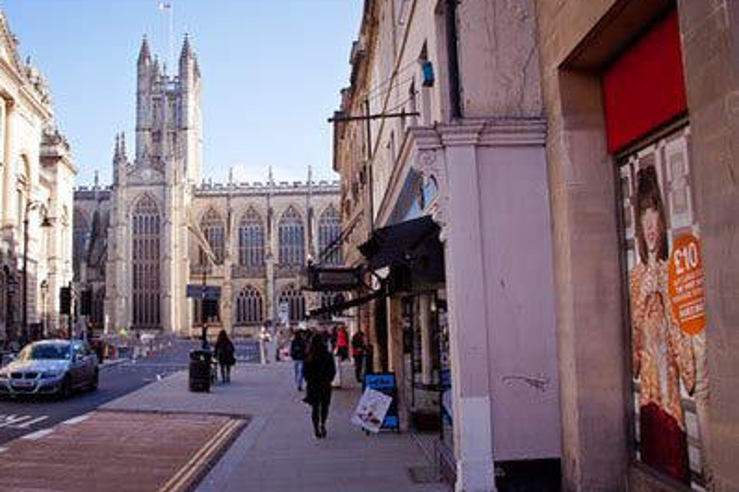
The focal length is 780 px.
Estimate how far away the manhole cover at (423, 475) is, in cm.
913.7
